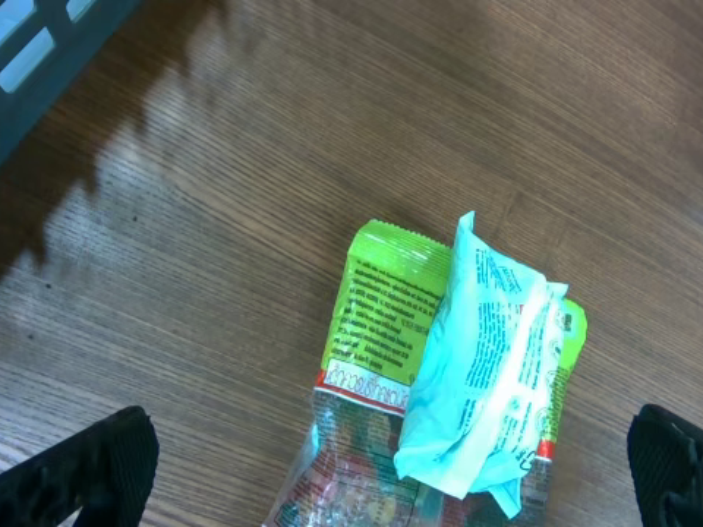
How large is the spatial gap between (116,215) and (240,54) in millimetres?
103

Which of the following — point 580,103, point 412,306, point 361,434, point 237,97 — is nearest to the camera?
point 361,434

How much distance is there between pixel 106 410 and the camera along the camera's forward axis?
0.695 feet

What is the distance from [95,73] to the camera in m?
0.236

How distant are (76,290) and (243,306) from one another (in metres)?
0.071

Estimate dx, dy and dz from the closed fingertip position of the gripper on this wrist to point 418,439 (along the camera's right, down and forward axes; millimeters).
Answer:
(19, 37, 94)

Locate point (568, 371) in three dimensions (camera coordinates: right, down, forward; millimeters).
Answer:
(117, 58, 245)

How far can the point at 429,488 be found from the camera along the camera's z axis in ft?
0.671

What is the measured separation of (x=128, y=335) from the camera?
0.219 meters

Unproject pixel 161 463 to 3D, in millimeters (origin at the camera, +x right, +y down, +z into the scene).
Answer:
(-81, 86, 212)

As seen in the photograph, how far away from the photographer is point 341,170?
9.91 inches

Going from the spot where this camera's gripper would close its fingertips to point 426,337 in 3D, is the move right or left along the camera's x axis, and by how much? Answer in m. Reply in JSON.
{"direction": "right", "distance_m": 0.028}

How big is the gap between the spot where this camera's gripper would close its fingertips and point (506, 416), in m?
0.113

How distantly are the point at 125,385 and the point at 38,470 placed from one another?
15.4cm

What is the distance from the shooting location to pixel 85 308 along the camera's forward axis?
217 mm

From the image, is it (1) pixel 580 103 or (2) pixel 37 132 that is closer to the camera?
(2) pixel 37 132

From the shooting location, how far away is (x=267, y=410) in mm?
224

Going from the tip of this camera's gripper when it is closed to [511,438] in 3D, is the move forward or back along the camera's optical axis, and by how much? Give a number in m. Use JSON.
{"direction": "forward", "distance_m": 0.092}

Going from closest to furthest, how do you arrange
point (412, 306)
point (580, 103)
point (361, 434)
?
1. point (361, 434)
2. point (412, 306)
3. point (580, 103)

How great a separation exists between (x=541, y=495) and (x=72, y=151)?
0.271 m

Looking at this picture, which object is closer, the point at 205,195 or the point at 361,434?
the point at 361,434

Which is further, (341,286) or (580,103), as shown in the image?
(580,103)

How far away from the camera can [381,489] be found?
19.9 cm

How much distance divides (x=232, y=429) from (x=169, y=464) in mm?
29

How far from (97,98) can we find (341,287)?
0.145m

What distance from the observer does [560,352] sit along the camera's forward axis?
0.206m

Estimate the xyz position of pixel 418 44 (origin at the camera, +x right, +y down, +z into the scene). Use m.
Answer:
(0.039, -0.128, 0.275)
